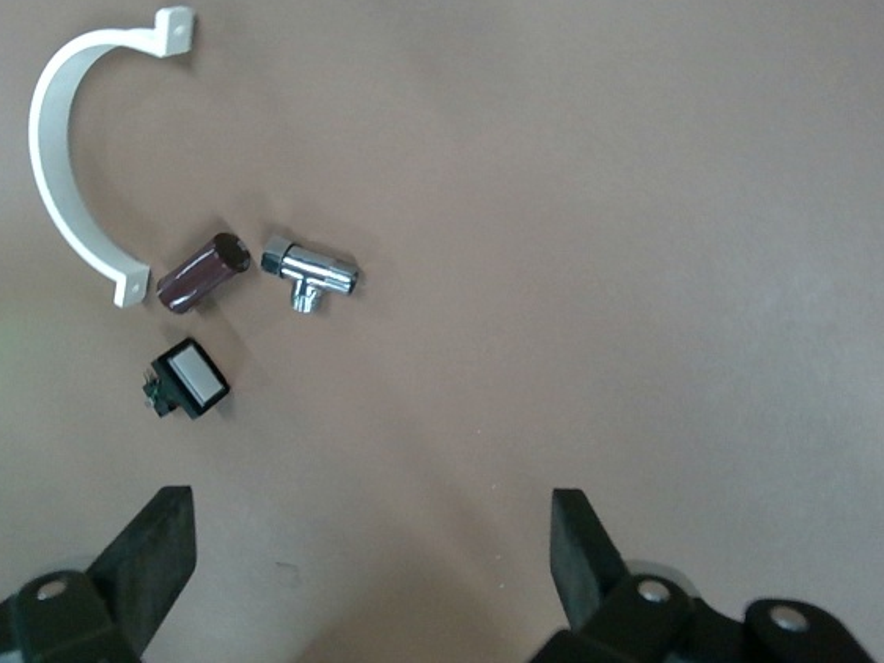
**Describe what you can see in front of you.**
Four small items sit on a plain beige-grey surface, all toward the left: a white curved bracket, a dark reddish-brown cylinder, a shiny chrome T-shaped fitting and a black part with a pale rectangular face. The rest of the surface is mostly bare. My two black gripper fingers show at the bottom corners.

**Estimate the distance from the fingertips to the chrome fitting at pixel (309, 274). Answer in a sentence.**
Distance is 0.226 metres.

**left or right of the gripper, the white clip at pixel (52, 144)? Tell me briefly.**
Looks like left.

**Say whether the arm needs to shift left or right to align with the little black switch at pixel (186, 381). Tell me briefly.**
Left, judging by the image.

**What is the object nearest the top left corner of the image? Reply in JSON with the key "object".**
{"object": "white C-shaped bracket"}

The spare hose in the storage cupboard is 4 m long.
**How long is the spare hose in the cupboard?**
The spare hose is 4 m long.

**For this image, determine the depth of the little black switch at pixel (186, 381). Tell me briefly.**
0.418 metres or so.

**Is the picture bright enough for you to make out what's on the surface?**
Yes, the light is soft and a little dull, but everything on the surface can be made out.

